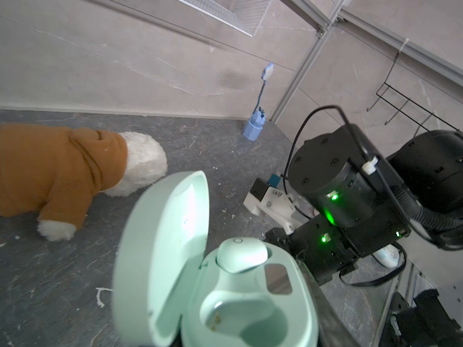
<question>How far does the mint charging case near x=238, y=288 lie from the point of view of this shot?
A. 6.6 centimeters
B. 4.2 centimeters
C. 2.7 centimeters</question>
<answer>A</answer>
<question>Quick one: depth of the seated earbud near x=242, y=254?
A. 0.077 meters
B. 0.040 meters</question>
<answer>A</answer>
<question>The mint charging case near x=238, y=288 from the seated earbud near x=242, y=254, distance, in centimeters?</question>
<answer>1.3 centimeters</answer>
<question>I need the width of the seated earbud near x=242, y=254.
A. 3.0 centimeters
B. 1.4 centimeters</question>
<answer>B</answer>
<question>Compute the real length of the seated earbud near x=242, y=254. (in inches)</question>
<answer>0.8 inches</answer>
